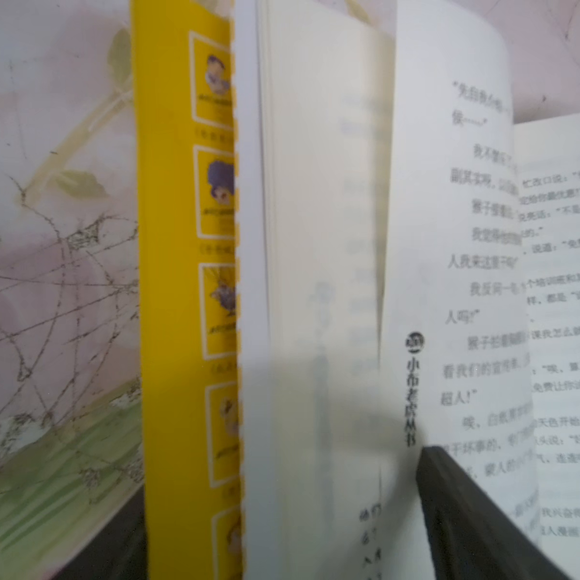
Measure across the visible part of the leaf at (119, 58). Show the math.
Real size: about 2.5 cm
Edges: (119, 30), (119, 86)
Size in pixels = 86 - 30 = 56 px
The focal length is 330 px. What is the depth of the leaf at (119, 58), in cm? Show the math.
Distance = focal length * real size / size in pixels = 330 * 2.5 / 56 = 14.7 cm
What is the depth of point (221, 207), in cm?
7.8
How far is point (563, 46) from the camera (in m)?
0.213
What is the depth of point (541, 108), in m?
0.203
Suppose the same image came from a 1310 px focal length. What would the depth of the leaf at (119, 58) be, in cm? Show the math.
Distance = focal length * real size / size in pixels = 1310 * 2.5 / 56 = 58.5 cm
